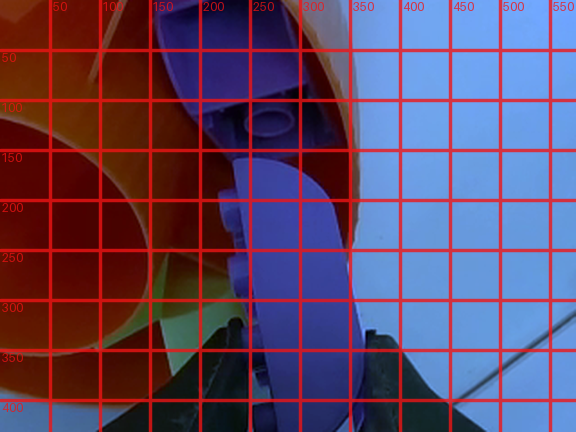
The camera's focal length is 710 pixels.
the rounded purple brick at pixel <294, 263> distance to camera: 14.0 centimeters
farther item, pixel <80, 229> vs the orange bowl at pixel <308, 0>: pixel <80, 229>
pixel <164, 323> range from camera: 17.4 centimeters
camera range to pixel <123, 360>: 21.2 centimeters
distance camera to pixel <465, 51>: 23.8 centimeters
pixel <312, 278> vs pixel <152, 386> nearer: pixel <312, 278>
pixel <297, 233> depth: 14.3 centimeters
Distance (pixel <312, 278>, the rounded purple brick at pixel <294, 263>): 0.5 centimeters
